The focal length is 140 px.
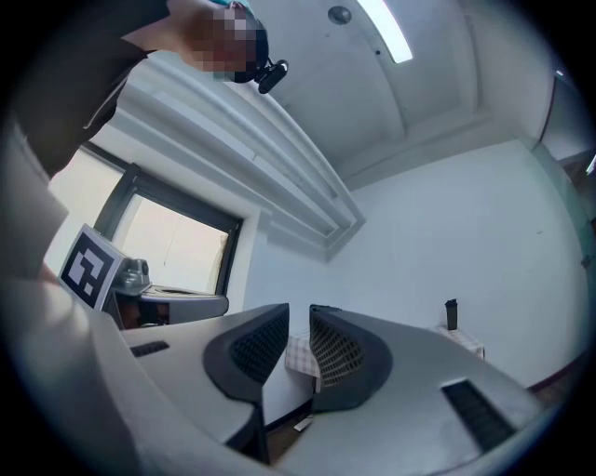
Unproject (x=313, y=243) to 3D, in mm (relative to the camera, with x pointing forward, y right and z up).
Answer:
(1637, 164, -71)

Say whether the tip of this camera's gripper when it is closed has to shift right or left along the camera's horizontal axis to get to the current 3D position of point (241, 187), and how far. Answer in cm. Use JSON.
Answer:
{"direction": "left", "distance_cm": 41.4}

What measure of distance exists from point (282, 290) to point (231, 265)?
46.0 cm

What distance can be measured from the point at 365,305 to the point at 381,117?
252.7 cm

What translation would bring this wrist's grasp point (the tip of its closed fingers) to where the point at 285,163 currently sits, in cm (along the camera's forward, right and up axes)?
(80.6, -9.0, 56.9)

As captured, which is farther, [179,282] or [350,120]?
[350,120]

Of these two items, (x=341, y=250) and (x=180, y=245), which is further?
(x=341, y=250)

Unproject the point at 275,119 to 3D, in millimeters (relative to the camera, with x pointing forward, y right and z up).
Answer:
(634, -132, 646)

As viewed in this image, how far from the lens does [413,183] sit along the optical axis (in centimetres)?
133.7

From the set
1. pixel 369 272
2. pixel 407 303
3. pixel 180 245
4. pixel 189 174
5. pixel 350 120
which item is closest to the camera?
pixel 189 174

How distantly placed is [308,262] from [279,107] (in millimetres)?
1325

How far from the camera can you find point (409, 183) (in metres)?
1.369

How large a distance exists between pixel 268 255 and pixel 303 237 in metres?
0.524

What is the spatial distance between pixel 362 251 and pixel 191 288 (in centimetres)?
164.9

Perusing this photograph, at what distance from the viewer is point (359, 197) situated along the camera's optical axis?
5.855ft

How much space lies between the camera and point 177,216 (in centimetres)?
84.3

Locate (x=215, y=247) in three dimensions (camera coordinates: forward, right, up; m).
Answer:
(1.045, -0.680, -0.087)

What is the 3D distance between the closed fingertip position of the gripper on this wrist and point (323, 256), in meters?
1.686

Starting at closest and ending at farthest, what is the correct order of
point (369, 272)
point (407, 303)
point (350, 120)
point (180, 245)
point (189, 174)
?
point (189, 174), point (180, 245), point (407, 303), point (369, 272), point (350, 120)

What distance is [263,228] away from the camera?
103.0cm

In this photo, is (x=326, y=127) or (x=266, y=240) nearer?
(x=266, y=240)

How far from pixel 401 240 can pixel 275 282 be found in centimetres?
129.3

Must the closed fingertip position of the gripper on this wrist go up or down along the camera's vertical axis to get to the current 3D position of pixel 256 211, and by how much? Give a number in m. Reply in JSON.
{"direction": "up", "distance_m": 0.256}

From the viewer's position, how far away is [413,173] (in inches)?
53.45

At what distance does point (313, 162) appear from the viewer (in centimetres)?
90.4

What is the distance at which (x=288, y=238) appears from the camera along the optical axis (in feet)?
4.341

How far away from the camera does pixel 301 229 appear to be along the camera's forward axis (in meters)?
1.521
